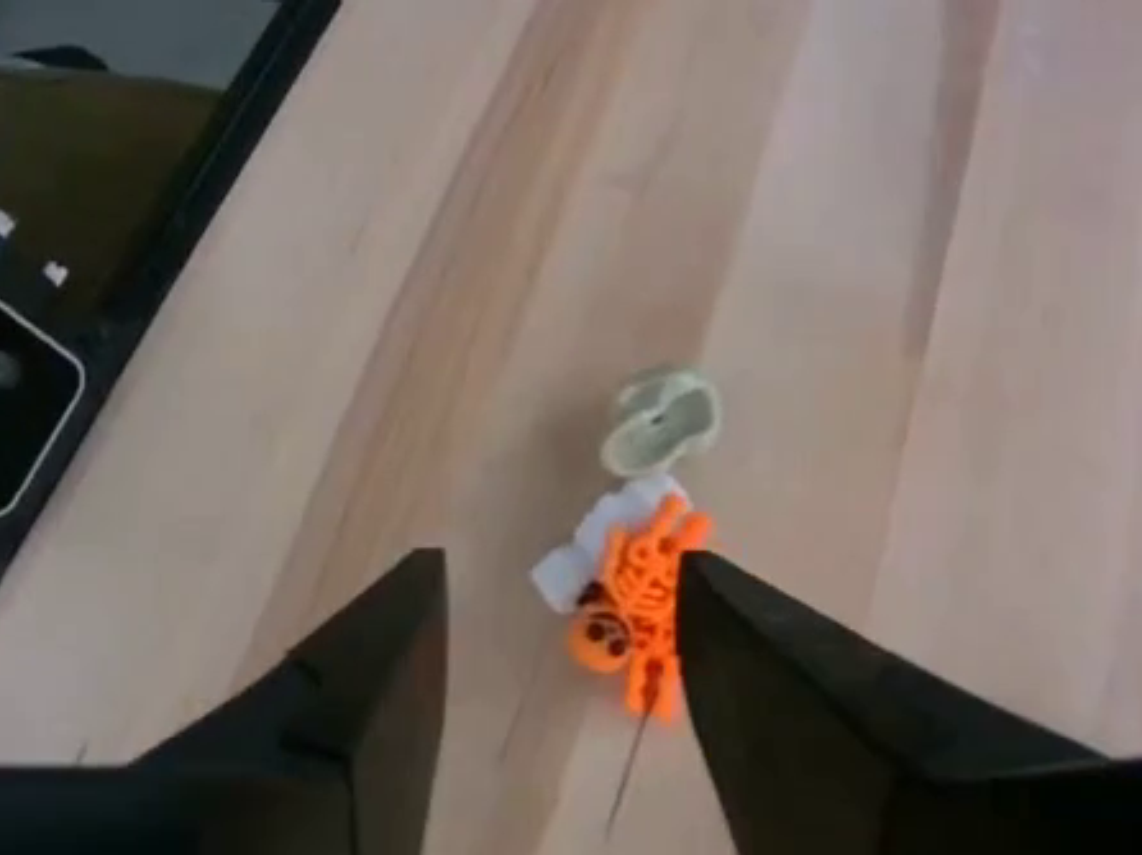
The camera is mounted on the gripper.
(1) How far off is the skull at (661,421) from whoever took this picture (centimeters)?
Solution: ~17.0cm
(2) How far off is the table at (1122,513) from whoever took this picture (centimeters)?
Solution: ~16.1cm
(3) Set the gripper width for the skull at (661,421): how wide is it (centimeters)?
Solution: ~2.8cm
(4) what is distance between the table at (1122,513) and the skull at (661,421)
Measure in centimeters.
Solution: ~9.1cm
